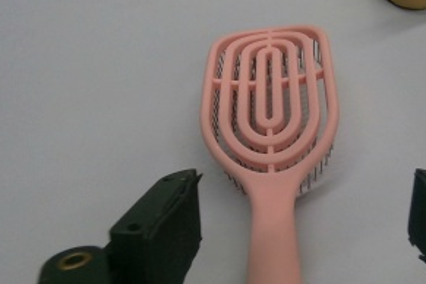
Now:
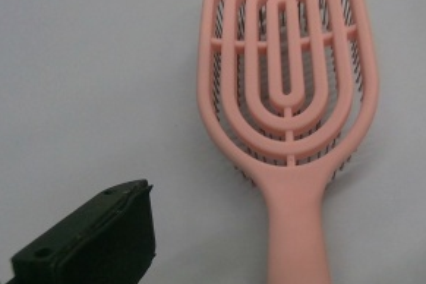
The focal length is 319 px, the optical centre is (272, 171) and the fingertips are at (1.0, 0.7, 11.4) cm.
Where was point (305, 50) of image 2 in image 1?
[284, 87]
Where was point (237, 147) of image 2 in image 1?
[230, 158]
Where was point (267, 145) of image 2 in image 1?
[253, 157]
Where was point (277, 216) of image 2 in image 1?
[259, 211]
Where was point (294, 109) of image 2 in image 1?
[275, 129]
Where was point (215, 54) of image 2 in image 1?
[216, 90]
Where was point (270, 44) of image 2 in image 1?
[258, 83]
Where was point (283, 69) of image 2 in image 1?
[267, 101]
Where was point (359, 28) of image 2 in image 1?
[325, 70]
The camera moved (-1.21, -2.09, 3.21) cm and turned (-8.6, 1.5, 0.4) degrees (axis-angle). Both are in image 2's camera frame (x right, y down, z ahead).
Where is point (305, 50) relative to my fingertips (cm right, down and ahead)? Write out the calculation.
Match in image 1: (284, 87)
Lens distortion: small
Corrected for the turn = (284, 87) rotated by (8.6, -1.5, -0.4) degrees = (275, 33)
Parallax in x = 275 − 305 = -30 px
Pixels from centre = 275 − 272 = 3 px
Depth = (focal length × move right − pixels from centre × move ahead) ÷ parallax = (319 × (-1.21) − 3 × 3.21) ÷ (-30) = (-385.99 − 9.63) ÷ (-30) = -395.62 ÷ (-30) = 13.2 cm
Right of the camera = (x − centre x) × depth ÷ focal length = (305 − 272) × 13.2 ÷ 319 = 1.4 cm
Down from the camera = (y − centre y) × depth ÷ focal length = (50 − 171) × 13.2 ÷ 319 = -5.0 cm
Offset = (right, down, depth) − fingertips = (1.4, -5.0, 13.2) − (1.0, 0.7, 11.4) = (0.4, -5.7, 1.8) cm
If I closed now, would that point be between the fingertips? no
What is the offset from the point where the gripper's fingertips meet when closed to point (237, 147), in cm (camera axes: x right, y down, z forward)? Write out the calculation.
Match in image 1: (230, 158)
Lens distortion: small
Corrected for the turn = (230, 158) rotated by (8.6, -1.5, -0.4) degrees = (220, 110)
Parallax in y = 110 − 147 = -37 px
Pixels from centre = 110 − 171 = -61 px
Depth = (focal length × move down − pixels from centre × move ahead) ÷ parallax = (319 × (-2.09) − (-61) × 3.21) ÷ (-37) = (-666.71 − (-195.81)) ÷ (-37) = -470.9 ÷ (-37) = 12.7 cm
Right of the camera = (x − centre x) × depth ÷ focal length = (237 − 272) × 12.7 ÷ 319 = -1.4 cm
Down from the camera = (y − centre y) × depth ÷ focal length = (147 − 171) × 12.7 ÷ 319 = -1.0 cm
Offset = (right, down, depth) − fingertips = (-1.4, -1.0, 12.7) − (1.0, 0.7, 11.4) = (-2.4, -1.7, 1.3) cm
If I closed now, would that point be between the fingertips? no
